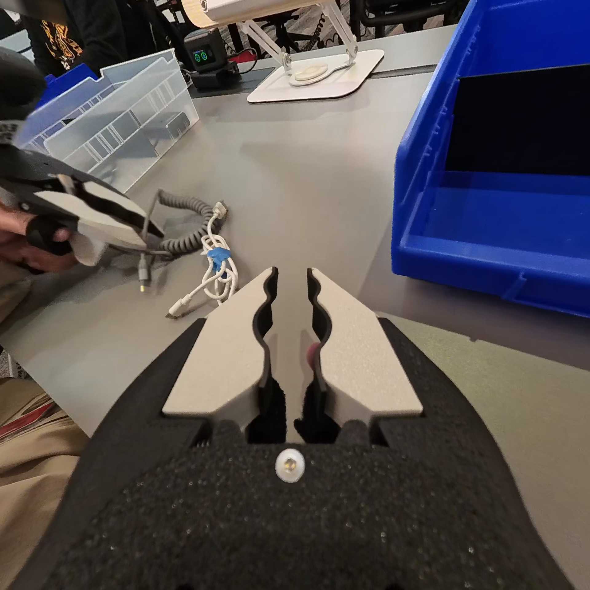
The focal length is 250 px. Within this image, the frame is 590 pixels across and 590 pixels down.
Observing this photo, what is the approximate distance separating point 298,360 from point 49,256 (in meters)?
0.291

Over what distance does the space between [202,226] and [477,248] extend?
25.5 centimetres

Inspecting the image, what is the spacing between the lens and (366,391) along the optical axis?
0.068 metres

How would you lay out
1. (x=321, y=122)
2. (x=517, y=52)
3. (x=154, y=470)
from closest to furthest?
(x=154, y=470), (x=517, y=52), (x=321, y=122)

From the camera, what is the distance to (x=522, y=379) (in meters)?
0.141

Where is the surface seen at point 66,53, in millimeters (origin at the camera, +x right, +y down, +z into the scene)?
(-945, -996, 1023)

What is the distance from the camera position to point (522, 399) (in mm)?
137

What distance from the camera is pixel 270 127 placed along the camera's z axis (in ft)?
1.315

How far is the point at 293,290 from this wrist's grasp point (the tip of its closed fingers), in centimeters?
6.5

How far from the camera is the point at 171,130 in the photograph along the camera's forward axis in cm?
45.0

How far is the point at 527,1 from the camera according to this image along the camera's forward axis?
22.3 centimetres

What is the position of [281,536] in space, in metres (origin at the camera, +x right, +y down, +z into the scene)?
(-0.002, 0.040, 0.041)

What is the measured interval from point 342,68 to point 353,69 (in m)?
0.028

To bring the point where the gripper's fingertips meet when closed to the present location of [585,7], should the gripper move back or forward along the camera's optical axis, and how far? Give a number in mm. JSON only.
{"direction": "forward", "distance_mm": 60}

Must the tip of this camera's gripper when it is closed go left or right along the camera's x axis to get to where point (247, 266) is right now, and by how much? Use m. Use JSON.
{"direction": "left", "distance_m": 0.046}

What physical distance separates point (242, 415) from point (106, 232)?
0.252 m

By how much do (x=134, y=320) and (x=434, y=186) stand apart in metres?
0.300

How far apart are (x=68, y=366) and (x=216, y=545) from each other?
282mm

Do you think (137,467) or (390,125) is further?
(390,125)

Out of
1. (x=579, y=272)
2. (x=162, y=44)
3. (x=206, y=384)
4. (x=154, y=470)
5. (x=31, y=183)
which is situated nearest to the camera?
(x=154, y=470)

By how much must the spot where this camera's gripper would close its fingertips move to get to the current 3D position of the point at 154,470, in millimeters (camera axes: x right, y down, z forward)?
(-27, 50, -103)

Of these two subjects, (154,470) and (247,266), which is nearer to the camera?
(154,470)

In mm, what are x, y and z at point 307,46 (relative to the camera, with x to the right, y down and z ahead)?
(108, -2096, 2089)

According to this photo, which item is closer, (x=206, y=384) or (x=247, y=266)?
(x=206, y=384)

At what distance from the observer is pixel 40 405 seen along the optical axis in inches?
10.46

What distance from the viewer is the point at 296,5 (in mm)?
316

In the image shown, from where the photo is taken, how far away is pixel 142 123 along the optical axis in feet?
1.312
